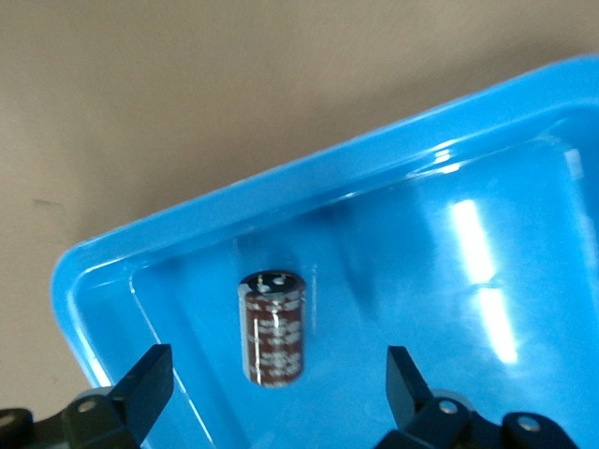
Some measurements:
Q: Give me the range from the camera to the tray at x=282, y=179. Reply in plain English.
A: Its depth is about 132 millimeters.
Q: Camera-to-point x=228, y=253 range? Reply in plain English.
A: Close to 181 millimeters.
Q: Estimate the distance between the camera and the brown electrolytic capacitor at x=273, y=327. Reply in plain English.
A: 158 millimeters or so.
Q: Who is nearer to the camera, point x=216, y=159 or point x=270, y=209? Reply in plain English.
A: Should be point x=270, y=209.
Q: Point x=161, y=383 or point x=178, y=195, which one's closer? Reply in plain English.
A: Point x=161, y=383, by the look of it.
